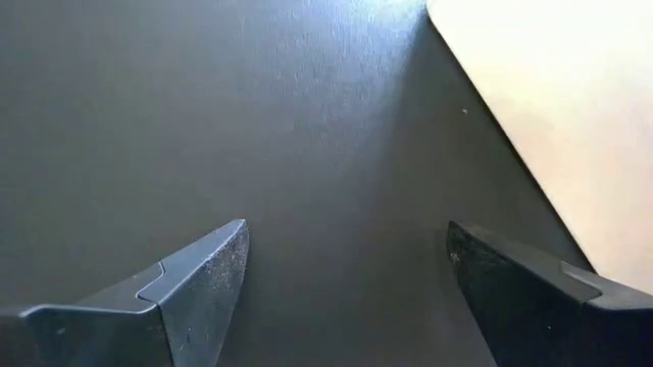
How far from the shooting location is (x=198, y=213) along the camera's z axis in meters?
0.115

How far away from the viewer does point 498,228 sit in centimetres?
13.0

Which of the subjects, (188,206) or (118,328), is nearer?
(118,328)

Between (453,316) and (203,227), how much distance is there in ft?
0.312

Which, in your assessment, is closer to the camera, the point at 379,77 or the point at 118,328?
the point at 118,328

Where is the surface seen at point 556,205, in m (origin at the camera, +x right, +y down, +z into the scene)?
(0.092, 0.008, 0.131)

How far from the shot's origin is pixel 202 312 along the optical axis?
7.5 cm

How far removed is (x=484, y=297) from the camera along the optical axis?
0.285 feet

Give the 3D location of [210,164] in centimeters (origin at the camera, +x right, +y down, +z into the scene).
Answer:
(-4.2, -0.7, 12.1)

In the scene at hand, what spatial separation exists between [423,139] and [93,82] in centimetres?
13.1

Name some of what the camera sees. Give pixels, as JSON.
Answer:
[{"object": "white tray", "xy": [571, 121]}]

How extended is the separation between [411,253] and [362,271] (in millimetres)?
20

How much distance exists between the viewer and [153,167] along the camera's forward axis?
118 mm

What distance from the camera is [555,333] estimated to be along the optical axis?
0.211ft

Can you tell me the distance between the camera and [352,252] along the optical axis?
0.394ft

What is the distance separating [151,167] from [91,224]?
0.026 meters

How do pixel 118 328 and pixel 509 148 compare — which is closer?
pixel 118 328

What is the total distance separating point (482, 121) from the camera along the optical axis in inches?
5.62
